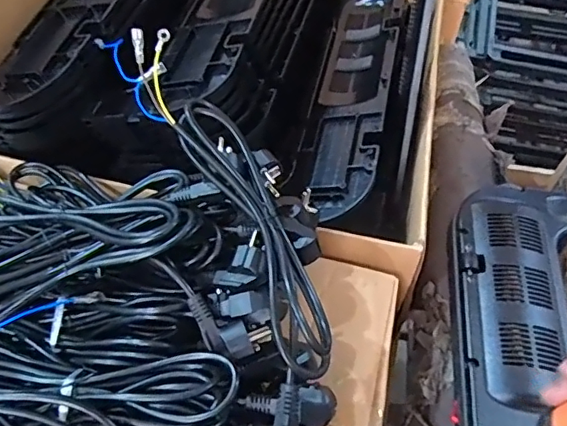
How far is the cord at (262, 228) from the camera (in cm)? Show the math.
Edges: (166, 28), (291, 384)
True span ~ 32.1 cm
Span in the image = sqrt((291 - 166)**2 + (384 - 28)**2) = 377 px
Focal length ~ 540 px
Depth = focal length * true span / span in the image = 540 * 32.1 / 377 = 46.0 cm
